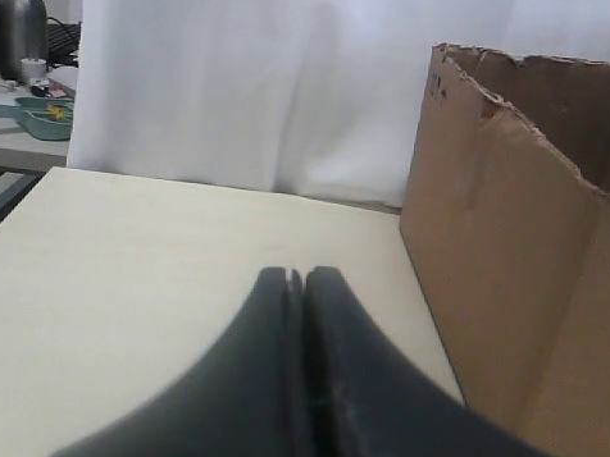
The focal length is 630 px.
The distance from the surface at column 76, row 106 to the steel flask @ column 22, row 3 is 0.54 metres.
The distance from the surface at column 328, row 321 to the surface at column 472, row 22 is 0.60 metres.
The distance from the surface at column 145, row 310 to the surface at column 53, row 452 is 0.14 metres.
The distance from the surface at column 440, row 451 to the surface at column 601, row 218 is 0.25 metres.
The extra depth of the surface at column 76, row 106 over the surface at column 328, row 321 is 0.60 metres.
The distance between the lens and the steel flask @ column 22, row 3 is 1.09 metres.
